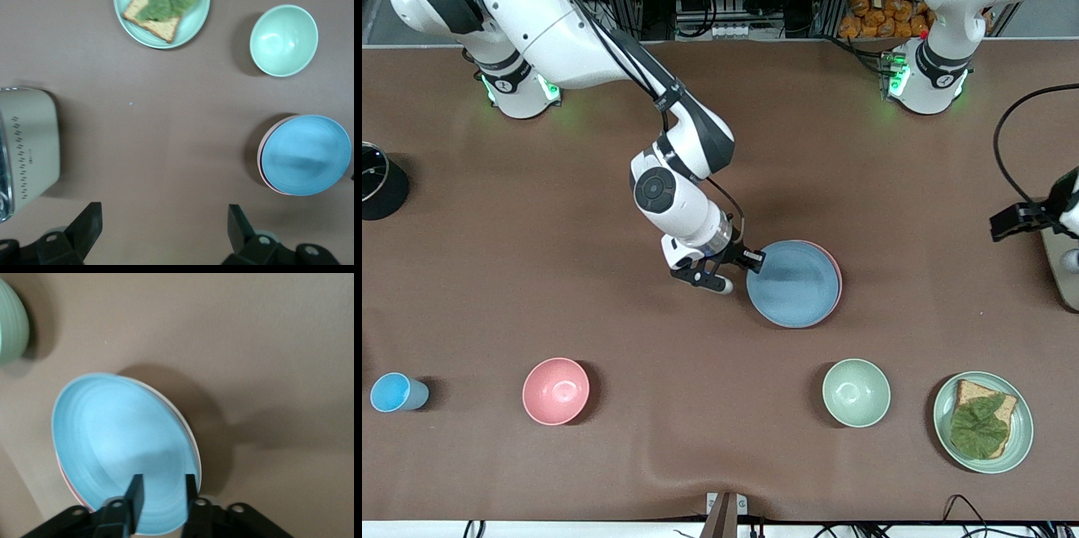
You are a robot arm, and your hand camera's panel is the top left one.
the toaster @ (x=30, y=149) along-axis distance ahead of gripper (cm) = 26.0
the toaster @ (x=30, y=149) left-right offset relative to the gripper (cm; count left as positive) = 28.5
